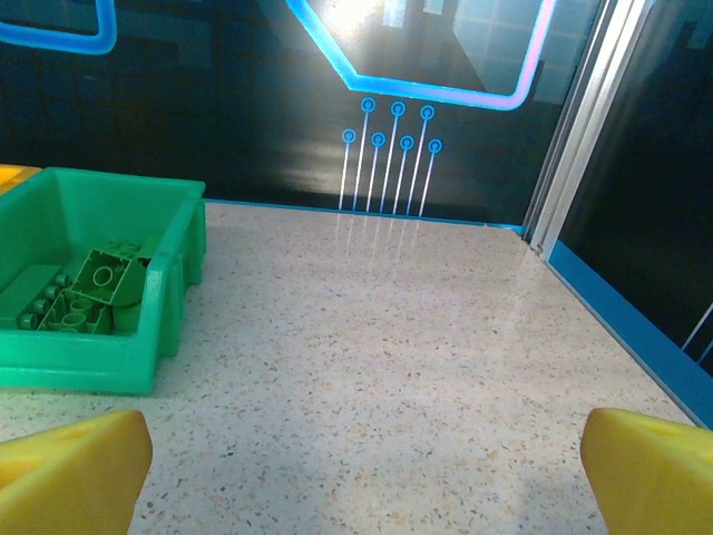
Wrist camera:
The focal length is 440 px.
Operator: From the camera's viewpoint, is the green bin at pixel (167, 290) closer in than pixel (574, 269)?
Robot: yes
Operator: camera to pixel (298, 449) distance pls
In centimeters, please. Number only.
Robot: 24.2
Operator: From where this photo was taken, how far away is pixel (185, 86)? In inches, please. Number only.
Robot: 19.2
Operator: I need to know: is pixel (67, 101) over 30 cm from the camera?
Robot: yes
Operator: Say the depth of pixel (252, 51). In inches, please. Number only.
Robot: 18.9
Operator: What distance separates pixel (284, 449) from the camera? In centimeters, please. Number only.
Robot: 24.1
